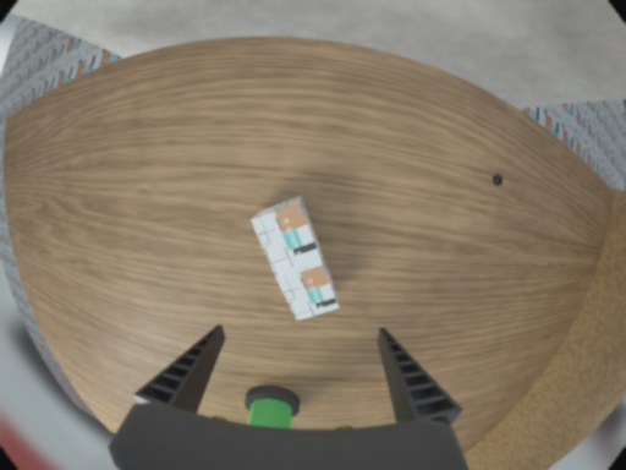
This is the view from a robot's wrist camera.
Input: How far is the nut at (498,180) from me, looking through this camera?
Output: 22.2 centimetres.
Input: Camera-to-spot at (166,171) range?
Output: 21.2 centimetres.
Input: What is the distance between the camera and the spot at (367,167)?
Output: 21.8 centimetres.
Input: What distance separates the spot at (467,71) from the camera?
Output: 51.3 centimetres.
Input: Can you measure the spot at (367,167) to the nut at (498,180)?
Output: 17.7 centimetres.
